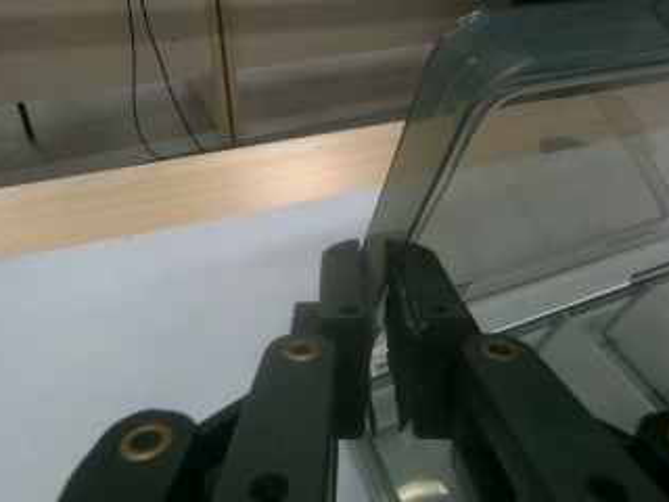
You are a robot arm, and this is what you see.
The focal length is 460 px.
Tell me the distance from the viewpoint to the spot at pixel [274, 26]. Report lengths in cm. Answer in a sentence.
The spot at pixel [274, 26] is at a depth of 132.2 cm.
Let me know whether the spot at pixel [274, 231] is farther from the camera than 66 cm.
No
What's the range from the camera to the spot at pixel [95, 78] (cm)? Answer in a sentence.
Along the camera's viewing axis, the spot at pixel [95, 78] is 118.1 cm out.
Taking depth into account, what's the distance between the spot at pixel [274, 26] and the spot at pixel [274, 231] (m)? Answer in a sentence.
The estimated distance from the spot at pixel [274, 231] to the spot at pixel [274, 26] is 1.245 m.
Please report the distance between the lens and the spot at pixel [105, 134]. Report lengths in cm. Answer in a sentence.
The camera is separated from the spot at pixel [105, 134] by 148.4 cm.
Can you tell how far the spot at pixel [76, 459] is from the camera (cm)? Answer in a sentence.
Measured from the camera, the spot at pixel [76, 459] is 17.4 cm away.
